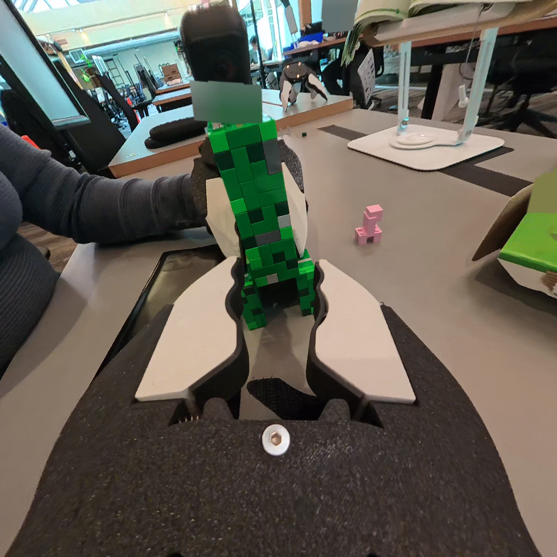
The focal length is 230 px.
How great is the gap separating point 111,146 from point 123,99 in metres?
1.927

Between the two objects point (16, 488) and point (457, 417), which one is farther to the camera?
point (16, 488)

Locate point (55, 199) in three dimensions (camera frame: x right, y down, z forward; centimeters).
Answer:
(-29.6, -10.5, 31.0)

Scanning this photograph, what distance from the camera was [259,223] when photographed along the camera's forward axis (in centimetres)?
14.0

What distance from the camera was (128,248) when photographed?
13.72 inches

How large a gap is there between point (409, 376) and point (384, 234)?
0.754 ft

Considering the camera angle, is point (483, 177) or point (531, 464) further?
point (483, 177)

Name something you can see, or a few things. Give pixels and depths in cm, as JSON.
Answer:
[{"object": "grey table", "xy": [422, 301], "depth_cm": 19.4}, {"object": "small pink brick animal", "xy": [369, 226], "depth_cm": 24.4}]

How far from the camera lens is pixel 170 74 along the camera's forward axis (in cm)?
421.9

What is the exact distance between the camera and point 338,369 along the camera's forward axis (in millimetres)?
68

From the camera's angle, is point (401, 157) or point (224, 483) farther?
point (401, 157)

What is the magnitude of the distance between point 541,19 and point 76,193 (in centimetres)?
180.6

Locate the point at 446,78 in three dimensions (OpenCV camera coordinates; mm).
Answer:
(1372, -1630, 1907)

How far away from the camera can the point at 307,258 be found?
0.186 m

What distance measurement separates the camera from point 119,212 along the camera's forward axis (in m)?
0.314

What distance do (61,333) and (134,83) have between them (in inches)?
231.36

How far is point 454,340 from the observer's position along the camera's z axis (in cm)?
16.7

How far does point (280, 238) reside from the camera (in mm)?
149
